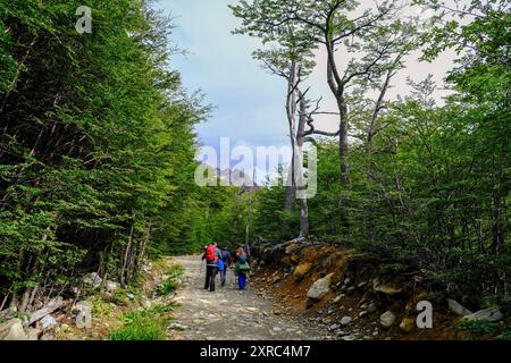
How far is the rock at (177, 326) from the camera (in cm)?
659.8
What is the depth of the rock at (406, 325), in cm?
578.1
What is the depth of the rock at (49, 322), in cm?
594.9
